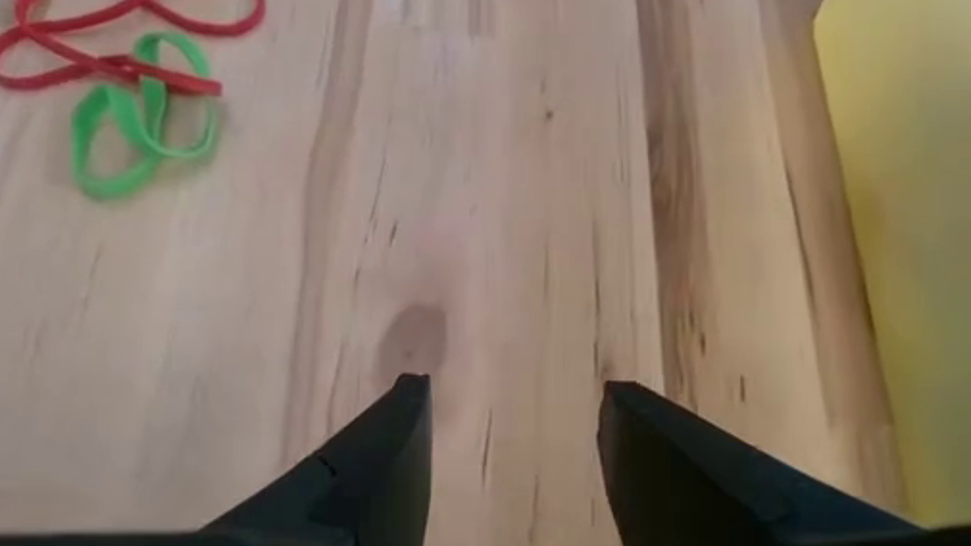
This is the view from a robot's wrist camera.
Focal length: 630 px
> how far the translucent yellow bin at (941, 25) from gripper fingers
Give it in cm. A rough figure will do.
approximately 14 centimeters
